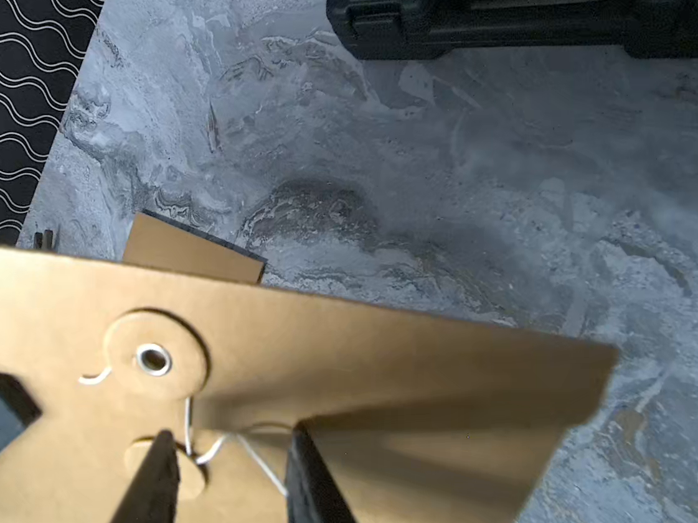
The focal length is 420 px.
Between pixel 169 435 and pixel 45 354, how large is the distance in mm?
34

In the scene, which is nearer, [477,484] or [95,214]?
[477,484]

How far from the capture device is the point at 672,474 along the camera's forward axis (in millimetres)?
252

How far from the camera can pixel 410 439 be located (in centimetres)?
9.4

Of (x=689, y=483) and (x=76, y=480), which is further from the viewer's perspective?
(x=689, y=483)

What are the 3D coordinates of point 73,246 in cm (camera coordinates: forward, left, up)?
(44.3, 33.4, 1.4)

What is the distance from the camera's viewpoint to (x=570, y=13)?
0.818 feet

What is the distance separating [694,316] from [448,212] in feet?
0.388

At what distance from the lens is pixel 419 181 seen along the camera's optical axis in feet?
1.015

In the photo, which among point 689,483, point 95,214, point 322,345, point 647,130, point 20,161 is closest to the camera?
point 322,345

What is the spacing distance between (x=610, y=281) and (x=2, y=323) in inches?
11.04

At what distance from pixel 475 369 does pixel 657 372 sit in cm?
21.5

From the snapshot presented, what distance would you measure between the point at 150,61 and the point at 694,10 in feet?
1.471

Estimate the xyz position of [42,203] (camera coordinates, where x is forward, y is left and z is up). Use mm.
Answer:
(483, 418, 71)

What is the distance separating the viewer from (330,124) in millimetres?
339

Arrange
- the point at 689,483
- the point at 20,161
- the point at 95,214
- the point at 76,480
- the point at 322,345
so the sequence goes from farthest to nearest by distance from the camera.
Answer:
1. the point at 20,161
2. the point at 95,214
3. the point at 689,483
4. the point at 76,480
5. the point at 322,345

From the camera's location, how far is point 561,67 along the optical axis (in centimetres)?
28.8

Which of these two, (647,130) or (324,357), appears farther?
(647,130)

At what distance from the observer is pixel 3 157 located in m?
0.494

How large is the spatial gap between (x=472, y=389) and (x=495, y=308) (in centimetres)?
20.8

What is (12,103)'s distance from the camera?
48.1 centimetres

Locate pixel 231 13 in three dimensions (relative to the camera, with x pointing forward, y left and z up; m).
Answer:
(0.396, 0.119, 0.238)

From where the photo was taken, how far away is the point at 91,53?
486 mm
